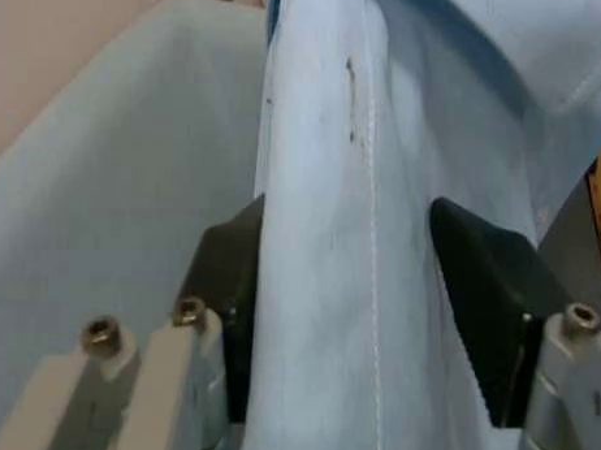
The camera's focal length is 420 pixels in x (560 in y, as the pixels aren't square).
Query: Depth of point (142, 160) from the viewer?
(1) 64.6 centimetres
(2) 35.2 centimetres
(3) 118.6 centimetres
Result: 1
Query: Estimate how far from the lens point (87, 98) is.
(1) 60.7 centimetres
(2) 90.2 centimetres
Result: 1
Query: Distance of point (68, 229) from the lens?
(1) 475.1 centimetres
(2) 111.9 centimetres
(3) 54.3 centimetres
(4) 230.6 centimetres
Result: 3
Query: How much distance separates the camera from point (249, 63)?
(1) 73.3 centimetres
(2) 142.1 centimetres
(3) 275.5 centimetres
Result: 1
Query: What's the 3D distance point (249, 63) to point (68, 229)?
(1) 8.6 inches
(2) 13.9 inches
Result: 2
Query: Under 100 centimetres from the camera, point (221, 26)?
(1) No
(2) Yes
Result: 2
